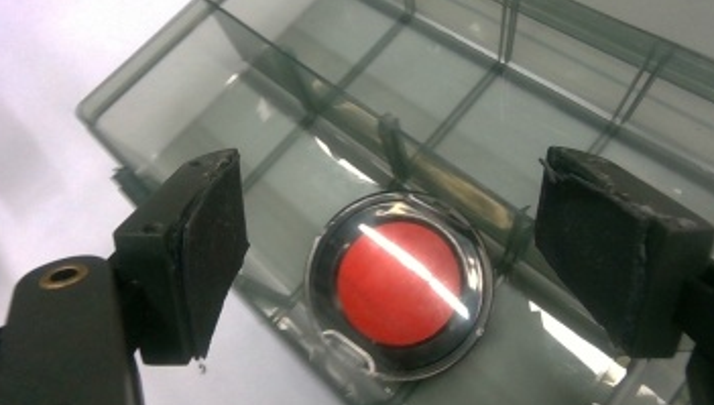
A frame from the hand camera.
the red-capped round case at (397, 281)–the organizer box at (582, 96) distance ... 9.8 cm
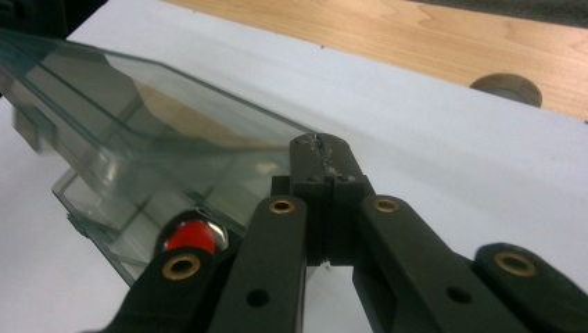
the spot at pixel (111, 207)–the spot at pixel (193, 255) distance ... 24.7 cm
